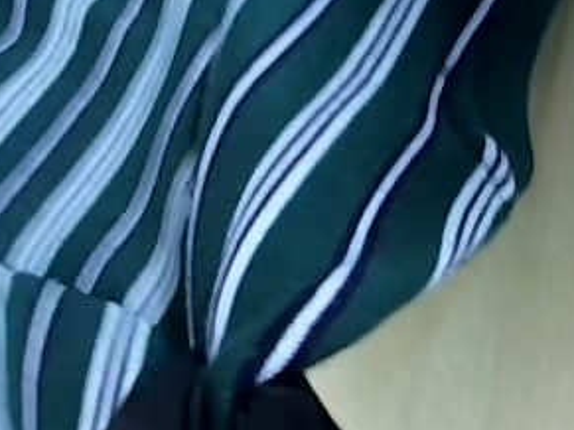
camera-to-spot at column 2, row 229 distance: 0.156 m.
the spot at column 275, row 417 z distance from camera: 0.071 m.
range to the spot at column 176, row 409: 0.069 m.
